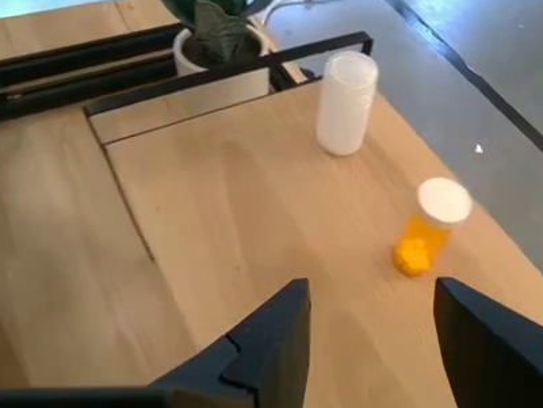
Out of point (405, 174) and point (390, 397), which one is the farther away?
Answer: point (405, 174)
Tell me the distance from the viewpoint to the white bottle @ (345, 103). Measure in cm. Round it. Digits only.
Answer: 26
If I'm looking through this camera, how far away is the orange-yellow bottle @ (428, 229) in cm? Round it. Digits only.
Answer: 21
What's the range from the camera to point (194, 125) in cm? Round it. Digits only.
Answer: 31
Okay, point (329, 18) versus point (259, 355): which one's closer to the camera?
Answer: point (259, 355)
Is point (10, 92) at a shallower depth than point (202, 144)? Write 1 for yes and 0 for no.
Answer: 0
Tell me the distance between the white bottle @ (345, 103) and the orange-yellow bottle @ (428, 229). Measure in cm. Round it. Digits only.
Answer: 10
